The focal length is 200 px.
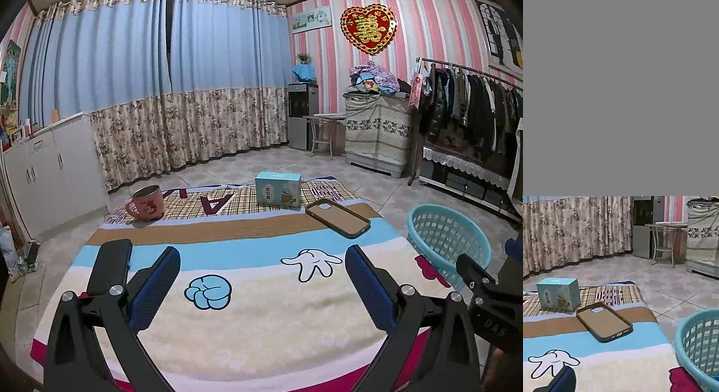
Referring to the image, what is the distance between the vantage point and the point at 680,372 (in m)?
0.28

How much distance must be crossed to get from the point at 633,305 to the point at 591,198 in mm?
2631

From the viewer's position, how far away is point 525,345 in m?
0.37

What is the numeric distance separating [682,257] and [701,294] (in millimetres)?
1136

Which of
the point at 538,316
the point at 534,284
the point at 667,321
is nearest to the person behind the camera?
the point at 538,316

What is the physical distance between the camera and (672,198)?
2737 mm

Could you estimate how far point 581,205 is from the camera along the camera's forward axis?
2629mm

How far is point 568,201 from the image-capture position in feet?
8.17

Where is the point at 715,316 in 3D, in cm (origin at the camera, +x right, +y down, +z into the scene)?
(20.8, 5.0, 41.2)

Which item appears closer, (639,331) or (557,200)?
(639,331)

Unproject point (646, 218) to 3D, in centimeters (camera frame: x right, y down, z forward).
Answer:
(35.6, -114.8, 288.1)

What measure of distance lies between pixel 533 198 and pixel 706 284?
2.32m

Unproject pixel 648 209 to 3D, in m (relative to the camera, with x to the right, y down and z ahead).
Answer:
(0.365, -1.259, 2.815)

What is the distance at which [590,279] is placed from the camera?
2241 mm

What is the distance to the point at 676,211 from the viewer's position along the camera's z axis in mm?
2758

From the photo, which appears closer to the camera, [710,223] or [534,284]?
[710,223]

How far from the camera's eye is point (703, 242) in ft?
6.80

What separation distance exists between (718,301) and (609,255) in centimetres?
209.4

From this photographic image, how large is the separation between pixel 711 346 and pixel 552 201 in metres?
2.61

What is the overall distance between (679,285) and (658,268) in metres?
0.66

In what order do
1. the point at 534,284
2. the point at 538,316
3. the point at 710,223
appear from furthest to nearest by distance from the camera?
the point at 534,284 → the point at 710,223 → the point at 538,316

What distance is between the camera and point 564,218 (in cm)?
255.6

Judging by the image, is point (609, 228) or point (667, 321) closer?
point (667, 321)
